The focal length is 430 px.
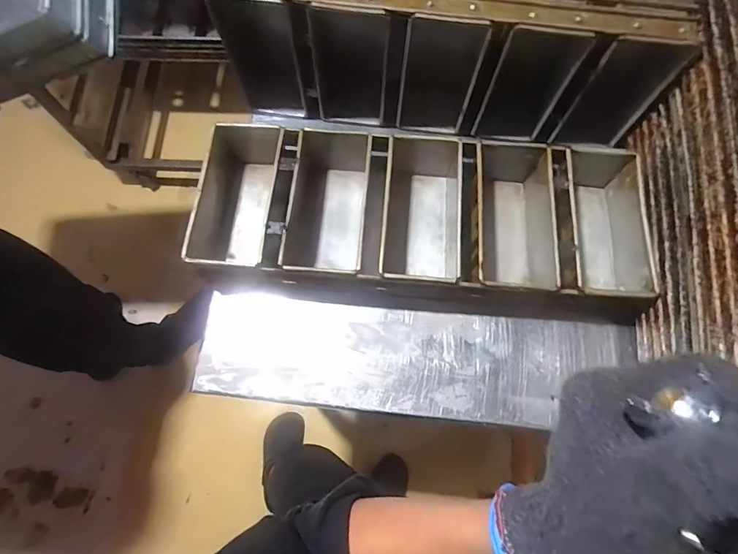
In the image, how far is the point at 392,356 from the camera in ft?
1.95

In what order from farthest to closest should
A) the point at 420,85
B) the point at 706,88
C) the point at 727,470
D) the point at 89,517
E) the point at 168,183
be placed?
the point at 168,183
the point at 89,517
the point at 420,85
the point at 706,88
the point at 727,470

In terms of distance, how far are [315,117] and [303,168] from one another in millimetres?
96

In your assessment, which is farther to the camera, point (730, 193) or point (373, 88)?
point (373, 88)

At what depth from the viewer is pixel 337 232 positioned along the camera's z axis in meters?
0.65

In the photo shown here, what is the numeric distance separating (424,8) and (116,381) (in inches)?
58.50

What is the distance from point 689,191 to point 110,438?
5.613 feet

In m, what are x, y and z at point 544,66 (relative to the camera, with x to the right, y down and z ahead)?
(0.274, -0.328, 0.670)

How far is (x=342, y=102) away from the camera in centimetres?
65.6

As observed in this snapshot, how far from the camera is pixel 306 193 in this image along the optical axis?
0.66 metres

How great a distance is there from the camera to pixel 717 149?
469 mm

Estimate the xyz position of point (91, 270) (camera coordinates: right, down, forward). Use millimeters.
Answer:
(-1020, -23, 1576)

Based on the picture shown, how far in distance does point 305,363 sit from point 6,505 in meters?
1.50

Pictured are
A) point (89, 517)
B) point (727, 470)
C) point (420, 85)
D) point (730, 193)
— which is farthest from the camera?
point (89, 517)

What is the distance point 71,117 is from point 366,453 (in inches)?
52.68

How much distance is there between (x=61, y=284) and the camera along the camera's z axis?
1.09 m

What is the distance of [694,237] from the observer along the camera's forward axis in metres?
0.49

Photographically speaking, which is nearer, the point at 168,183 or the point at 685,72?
the point at 685,72

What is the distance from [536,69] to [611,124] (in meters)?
0.16

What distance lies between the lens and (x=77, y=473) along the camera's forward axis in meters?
1.42

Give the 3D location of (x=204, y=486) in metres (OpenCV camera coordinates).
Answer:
(-0.521, 0.664, 1.359)

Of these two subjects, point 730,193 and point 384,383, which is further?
point 384,383

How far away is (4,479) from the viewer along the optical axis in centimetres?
140.1
